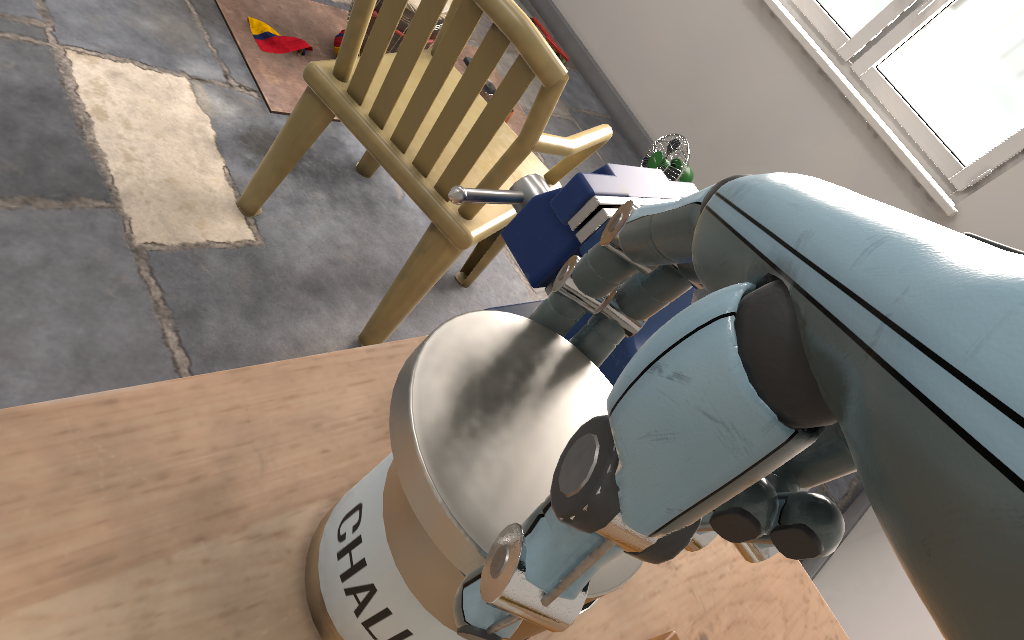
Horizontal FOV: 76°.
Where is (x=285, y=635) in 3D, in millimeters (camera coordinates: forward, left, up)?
(261, 90, -126)

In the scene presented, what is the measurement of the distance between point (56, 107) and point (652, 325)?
4.981ft

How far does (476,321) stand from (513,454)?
1.87 inches

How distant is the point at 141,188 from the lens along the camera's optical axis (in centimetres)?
141.3

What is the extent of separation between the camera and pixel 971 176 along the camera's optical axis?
8.114 ft

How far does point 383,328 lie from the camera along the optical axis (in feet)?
4.870

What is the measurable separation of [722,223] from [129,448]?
249 millimetres

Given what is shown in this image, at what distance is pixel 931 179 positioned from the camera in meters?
2.529

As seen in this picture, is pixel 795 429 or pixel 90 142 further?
pixel 90 142

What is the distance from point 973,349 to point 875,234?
3.2 cm

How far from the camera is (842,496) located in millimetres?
2554

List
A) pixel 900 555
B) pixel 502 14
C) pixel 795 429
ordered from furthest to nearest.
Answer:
1. pixel 502 14
2. pixel 795 429
3. pixel 900 555

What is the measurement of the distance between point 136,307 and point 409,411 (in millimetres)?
1278

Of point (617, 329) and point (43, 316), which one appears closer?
point (617, 329)

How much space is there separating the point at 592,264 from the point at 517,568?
0.354 ft

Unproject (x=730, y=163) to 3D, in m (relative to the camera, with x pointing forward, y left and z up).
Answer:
(3.008, -1.002, 0.717)

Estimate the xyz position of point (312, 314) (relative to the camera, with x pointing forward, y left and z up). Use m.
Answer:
(1.499, 0.456, 0.013)

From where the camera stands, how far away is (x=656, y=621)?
0.385 metres

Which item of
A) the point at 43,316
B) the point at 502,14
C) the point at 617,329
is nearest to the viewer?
the point at 617,329

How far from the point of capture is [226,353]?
1314 mm

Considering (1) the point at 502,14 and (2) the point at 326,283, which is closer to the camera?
(1) the point at 502,14

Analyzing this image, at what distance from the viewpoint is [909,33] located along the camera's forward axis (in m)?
2.552

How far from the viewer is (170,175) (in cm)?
147.9
